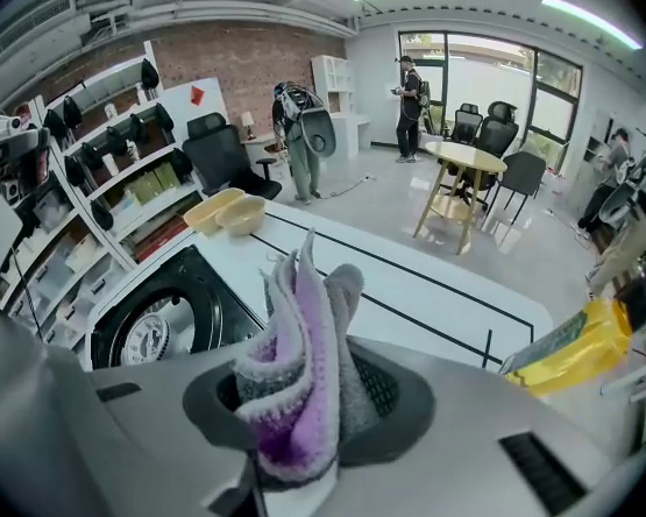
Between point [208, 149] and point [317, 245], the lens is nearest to point [317, 245].
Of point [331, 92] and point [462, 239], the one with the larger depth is point [331, 92].
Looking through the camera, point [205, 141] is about 1.17 m away.
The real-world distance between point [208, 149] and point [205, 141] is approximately 0.08 m.
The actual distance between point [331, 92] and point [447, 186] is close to 2.88 m.
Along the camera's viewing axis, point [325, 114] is 1.34 m out.
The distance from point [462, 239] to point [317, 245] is 1.46 m.
